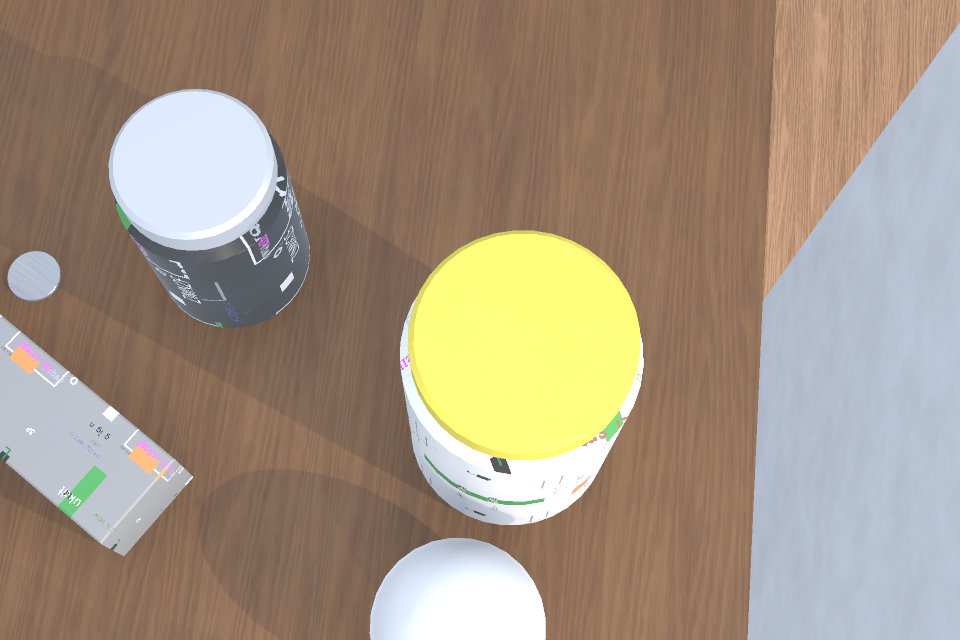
- The jar near (211, 206) or pixel (713, 79), farther from camera? Answer in a sentence.
- Of the pair the jar near (211, 206) and pixel (713, 79), the one farther out is pixel (713, 79).
- Work out which of pixel (472, 431) and the coin near (34, 276) is closer to the camera. Answer in a sentence.
- When pixel (472, 431) and the coin near (34, 276) are compared by distance to the camera, the closer is pixel (472, 431).
- What's the depth of pixel (152, 102) in this frame? Give it in m. Answer in a sentence.
- From where the picture was taken, pixel (152, 102) is about 0.483 m away.
- depth check: pixel (864, 226) vs pixel (235, 261), which is farther
Answer in a sentence.
- Comparing pixel (235, 261) and pixel (864, 226), the more distant object is pixel (864, 226).
- What distance is pixel (915, 27) from the camera at? Give it in m. Answer in a sentence.
- Pixel (915, 27) has a depth from the camera of 1.690 m.
- Camera distance of pixel (841, 558)? Give it in m. Answer in a sentence.
- Seen from the camera, pixel (841, 558) lies at a depth of 1.003 m.
- I'm wondering how far the jar near (211, 206) is from the coin near (34, 276). Give it in m. Answer in a sentence.
- The Euclidean distance from the coin near (34, 276) to the jar near (211, 206) measures 0.142 m.
